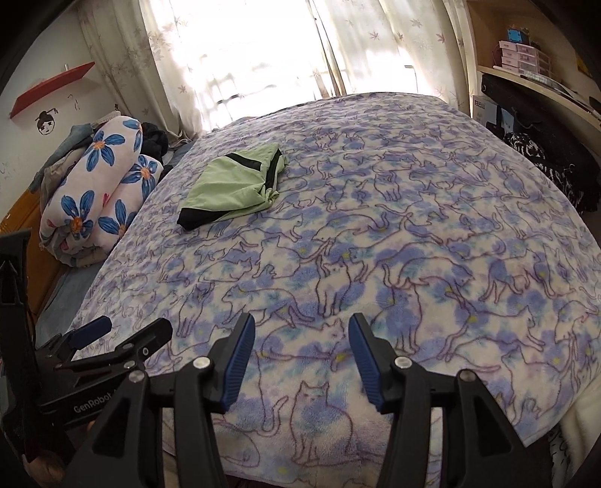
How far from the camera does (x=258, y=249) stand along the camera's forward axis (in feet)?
1.443

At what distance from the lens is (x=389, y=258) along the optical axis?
0.343 metres

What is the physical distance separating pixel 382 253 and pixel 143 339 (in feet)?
1.107

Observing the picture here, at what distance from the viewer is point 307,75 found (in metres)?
1.053

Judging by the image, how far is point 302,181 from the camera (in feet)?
1.842

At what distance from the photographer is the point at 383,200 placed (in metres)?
0.441

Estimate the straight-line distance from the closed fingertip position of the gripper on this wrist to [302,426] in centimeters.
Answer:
15.8

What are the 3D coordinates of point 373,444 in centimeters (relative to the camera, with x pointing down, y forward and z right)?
(18.4, 16.5, 7.2)

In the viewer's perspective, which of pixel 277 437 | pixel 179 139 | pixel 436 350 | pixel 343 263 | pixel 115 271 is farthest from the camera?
pixel 179 139

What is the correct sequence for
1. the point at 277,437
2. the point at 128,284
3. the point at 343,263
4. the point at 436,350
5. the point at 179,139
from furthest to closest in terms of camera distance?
the point at 179,139 → the point at 128,284 → the point at 343,263 → the point at 436,350 → the point at 277,437

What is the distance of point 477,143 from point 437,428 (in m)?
0.723

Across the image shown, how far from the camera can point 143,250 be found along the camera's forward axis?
572 mm

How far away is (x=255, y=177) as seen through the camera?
58.2 centimetres

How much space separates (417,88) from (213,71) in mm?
1294

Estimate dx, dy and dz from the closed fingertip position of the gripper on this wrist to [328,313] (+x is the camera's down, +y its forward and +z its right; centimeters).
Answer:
(3.9, 18.0, 3.5)

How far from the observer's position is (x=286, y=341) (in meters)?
0.292

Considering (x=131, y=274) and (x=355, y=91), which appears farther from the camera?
(x=355, y=91)

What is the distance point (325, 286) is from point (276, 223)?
0.200 meters

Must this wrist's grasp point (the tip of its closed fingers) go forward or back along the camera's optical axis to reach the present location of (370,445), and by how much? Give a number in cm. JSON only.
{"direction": "forward", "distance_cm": 3.6}

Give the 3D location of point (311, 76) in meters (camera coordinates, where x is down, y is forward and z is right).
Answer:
(-1.085, 1.057, 0.058)

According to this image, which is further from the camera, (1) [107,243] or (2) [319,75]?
(2) [319,75]

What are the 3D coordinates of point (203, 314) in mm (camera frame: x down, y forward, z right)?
(96, 361, -168)

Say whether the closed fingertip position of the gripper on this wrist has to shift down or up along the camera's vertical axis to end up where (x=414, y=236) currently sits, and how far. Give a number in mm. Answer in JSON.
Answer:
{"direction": "up", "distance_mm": 75}

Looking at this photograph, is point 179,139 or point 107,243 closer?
point 107,243

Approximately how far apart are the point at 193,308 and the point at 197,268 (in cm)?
10.6

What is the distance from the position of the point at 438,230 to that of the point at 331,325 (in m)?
0.256

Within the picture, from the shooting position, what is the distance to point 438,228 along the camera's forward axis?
0.359 meters
